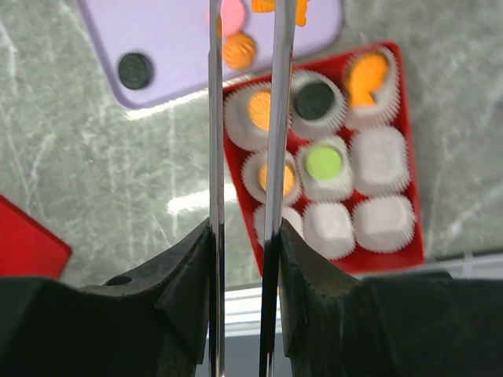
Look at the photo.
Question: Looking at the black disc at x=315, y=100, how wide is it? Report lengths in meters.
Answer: 0.046 m.

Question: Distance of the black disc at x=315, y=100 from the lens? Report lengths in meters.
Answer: 0.360 m.

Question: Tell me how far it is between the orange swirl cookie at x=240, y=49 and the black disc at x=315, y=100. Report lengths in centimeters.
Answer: 10.6 cm.

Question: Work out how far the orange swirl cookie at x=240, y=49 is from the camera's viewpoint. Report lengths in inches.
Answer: 14.1 in.

